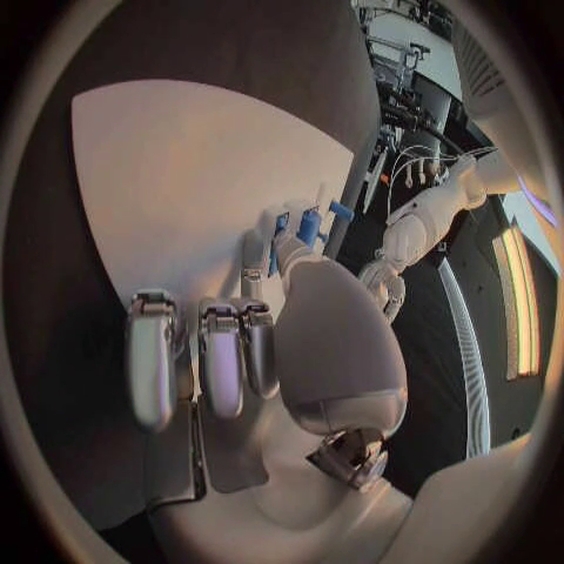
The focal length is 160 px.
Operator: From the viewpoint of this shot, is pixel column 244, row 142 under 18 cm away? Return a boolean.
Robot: True
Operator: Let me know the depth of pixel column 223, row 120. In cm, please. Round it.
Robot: 6 cm.
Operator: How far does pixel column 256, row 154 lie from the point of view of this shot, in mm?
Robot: I'd estimate 90 mm.
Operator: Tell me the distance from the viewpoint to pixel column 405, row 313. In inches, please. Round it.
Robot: Somewhere near 51 in.
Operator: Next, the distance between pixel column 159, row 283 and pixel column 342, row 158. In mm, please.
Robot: 284 mm
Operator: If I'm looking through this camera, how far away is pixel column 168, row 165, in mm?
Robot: The camera is 52 mm from pixel column 168, row 165.
